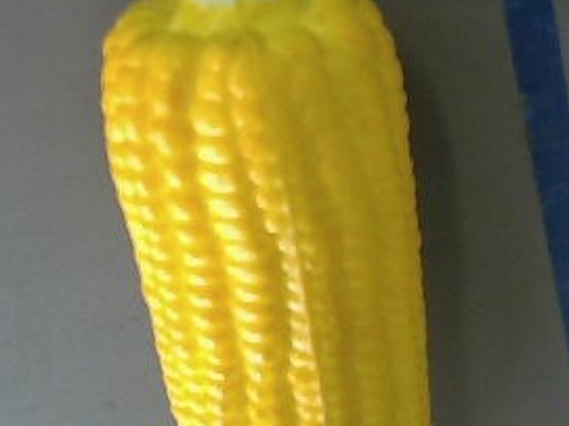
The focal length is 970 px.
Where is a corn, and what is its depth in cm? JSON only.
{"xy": [255, 105], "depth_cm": 14.8}
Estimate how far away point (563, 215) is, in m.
0.214
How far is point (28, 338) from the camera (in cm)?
21.1
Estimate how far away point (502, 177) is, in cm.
20.8
